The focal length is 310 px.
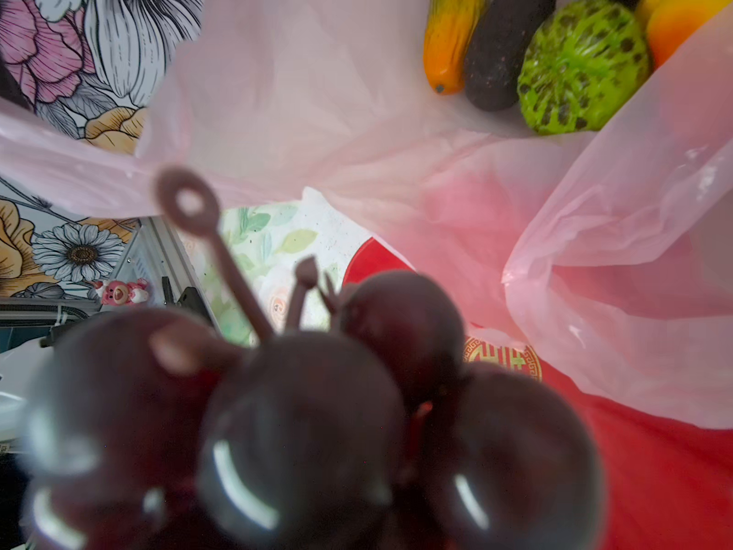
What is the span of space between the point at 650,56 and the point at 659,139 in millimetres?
95

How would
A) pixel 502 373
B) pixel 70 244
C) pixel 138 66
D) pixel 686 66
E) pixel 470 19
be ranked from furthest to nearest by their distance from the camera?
pixel 70 244, pixel 138 66, pixel 470 19, pixel 686 66, pixel 502 373

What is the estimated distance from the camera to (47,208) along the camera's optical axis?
0.481 m

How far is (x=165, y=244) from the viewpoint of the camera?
1.676 ft

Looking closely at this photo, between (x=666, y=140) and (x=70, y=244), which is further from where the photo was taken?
(x=70, y=244)

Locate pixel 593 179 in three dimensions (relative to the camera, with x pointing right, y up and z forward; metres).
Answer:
(0.091, 0.035, 0.123)

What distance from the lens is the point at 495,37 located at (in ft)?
0.698

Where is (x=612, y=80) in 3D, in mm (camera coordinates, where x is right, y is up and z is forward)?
(134, 99, 172)

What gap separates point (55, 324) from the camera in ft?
1.866

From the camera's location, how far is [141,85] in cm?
45.4

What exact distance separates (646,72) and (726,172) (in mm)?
105

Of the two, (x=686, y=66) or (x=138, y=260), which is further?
(x=138, y=260)

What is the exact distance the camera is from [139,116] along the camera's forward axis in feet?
1.557

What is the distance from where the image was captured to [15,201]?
1.491 ft

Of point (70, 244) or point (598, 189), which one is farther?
point (70, 244)

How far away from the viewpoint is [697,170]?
10.9cm

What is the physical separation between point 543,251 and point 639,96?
0.211ft

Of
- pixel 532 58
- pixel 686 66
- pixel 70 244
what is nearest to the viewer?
pixel 686 66

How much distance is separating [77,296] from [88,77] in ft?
1.239

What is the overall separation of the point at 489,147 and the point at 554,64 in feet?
0.224

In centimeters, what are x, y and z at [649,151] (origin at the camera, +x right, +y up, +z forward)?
(10.7, 4.3, 11.7)

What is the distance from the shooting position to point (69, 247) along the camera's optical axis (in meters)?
0.532
